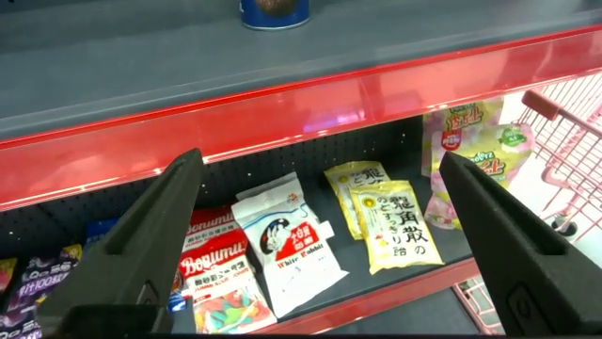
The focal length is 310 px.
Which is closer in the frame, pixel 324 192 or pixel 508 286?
pixel 508 286

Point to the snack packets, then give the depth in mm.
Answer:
[282,250], 547 mm

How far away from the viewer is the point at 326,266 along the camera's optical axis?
543 millimetres

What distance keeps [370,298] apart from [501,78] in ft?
1.36

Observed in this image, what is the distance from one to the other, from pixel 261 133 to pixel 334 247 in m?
0.42

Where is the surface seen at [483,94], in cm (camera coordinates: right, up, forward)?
(14.5, 6.3, 24.0)

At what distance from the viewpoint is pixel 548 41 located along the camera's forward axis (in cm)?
23.9

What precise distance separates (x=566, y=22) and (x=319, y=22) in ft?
0.66

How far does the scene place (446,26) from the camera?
0.25m

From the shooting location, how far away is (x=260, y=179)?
677 mm

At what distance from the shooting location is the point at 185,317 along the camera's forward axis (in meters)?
0.51

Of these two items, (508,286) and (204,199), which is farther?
(204,199)

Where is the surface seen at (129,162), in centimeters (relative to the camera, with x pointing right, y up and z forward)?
(-11.0, 0.8, 20.0)

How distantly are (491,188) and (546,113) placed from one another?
0.58m

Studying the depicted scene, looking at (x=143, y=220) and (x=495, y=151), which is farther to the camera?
(x=495, y=151)

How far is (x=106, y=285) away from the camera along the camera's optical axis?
69mm

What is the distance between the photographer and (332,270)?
544 millimetres

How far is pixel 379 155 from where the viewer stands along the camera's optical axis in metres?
0.73
